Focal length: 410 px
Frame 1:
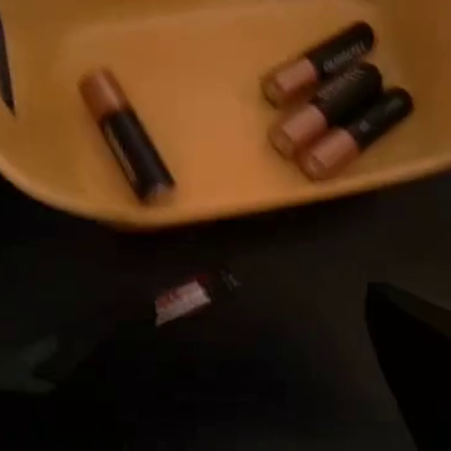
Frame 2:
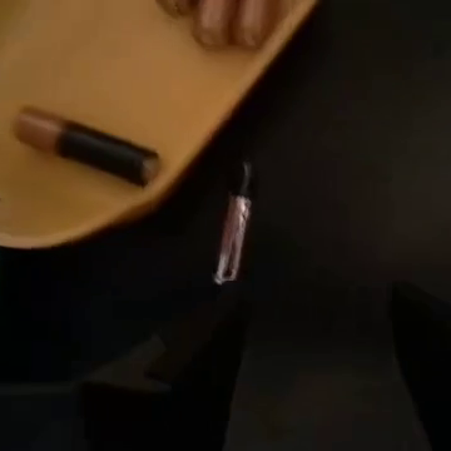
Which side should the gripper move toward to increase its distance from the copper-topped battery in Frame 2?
right

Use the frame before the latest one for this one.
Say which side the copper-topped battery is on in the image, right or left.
right

